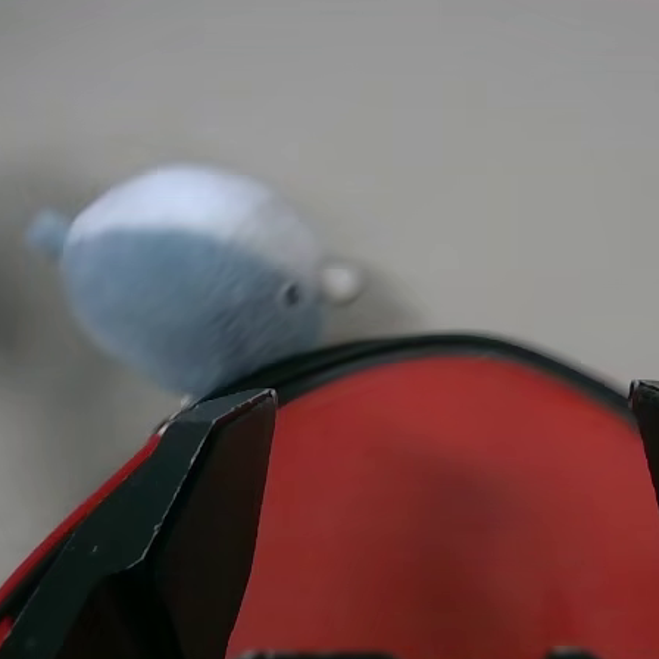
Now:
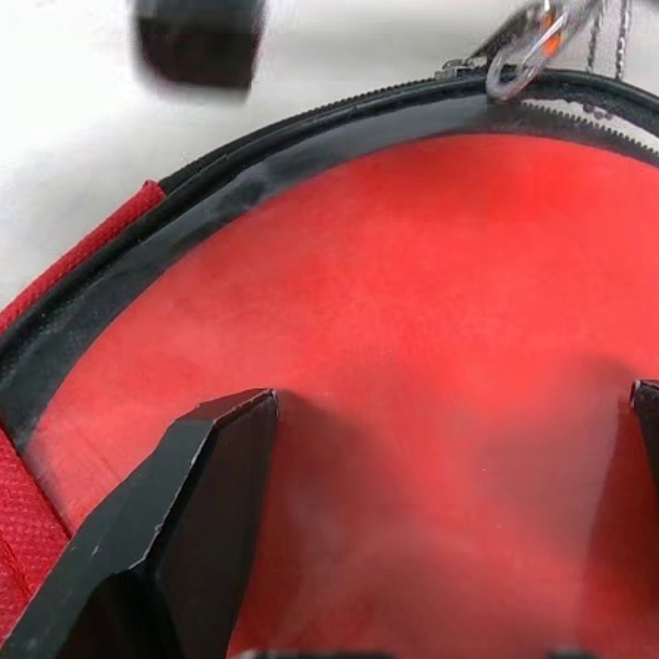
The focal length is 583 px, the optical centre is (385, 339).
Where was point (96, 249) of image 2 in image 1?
hidden
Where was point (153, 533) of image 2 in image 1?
on the gripper
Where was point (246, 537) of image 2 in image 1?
on the gripper
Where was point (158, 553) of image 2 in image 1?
on the gripper
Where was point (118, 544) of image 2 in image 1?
on the gripper
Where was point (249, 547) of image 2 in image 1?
on the gripper
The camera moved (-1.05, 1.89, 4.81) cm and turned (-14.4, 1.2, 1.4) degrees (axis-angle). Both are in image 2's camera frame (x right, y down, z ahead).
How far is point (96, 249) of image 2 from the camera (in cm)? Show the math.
Match in image 1: hidden, so can't triangulate
Depth: about 10.1 cm
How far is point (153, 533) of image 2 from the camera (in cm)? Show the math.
Match in image 1: it moves with the camera, so can't triangulate
Depth: about 6.1 cm
